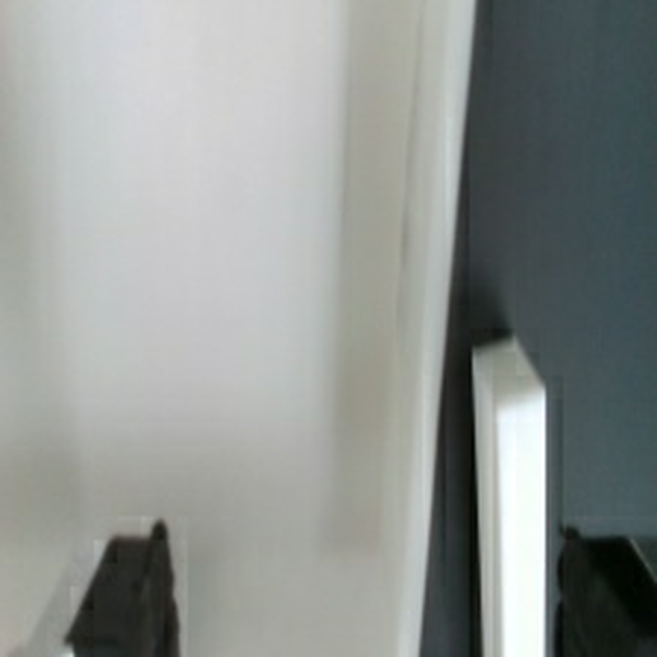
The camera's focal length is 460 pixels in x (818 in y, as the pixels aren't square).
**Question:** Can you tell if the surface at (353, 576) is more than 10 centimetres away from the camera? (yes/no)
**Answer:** yes

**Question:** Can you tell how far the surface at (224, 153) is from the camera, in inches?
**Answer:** Depth: 7.6 inches.

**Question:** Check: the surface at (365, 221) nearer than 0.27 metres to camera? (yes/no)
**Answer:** yes

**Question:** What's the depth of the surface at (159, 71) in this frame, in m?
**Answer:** Looks like 0.184 metres.

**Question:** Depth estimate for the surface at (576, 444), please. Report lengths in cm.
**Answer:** Roughly 23.2 centimetres from the viewpoint.

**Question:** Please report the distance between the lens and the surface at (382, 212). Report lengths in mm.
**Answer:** Its depth is about 201 millimetres.

